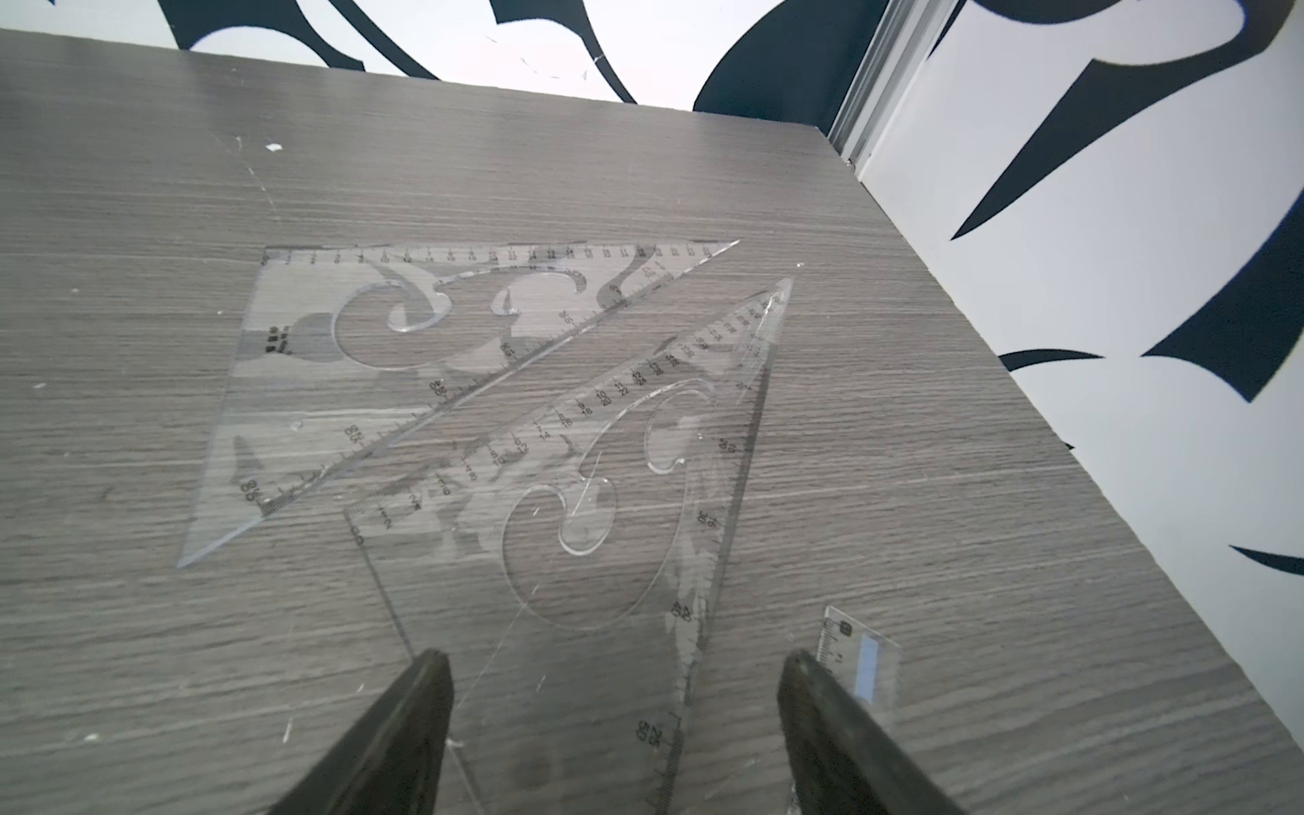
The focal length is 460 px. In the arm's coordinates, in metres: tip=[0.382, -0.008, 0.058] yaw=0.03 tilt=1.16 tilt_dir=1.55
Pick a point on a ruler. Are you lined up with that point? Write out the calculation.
Ruler: at (545, 550)
Going straight down, the gripper lands at: (612, 709)
Gap right in the image ≈ -0.024 m
Gap up in the image ≈ 0.043 m
Image right, in the arm's axes = (cos(yaw), sin(yaw)) = (cos(0.03), sin(0.03)) = (1.000, 0.030)
Image up, in the arm's axes = (-sin(yaw), cos(yaw)) = (-0.030, 1.000)
Move = gap right * image right + gap up * image up = -0.024 * (1.000, 0.030) + 0.043 * (-0.030, 1.000) = (-0.025, 0.042) m
Target = tip + move = (0.382, -0.008) + (-0.025, 0.042) = (0.357, 0.034) m
Length of the move = sqrt((-0.025)^2 + 0.042^2) = 0.049 m
Lined up (within 0.02 m)? 0.049 >= 0.02, so no
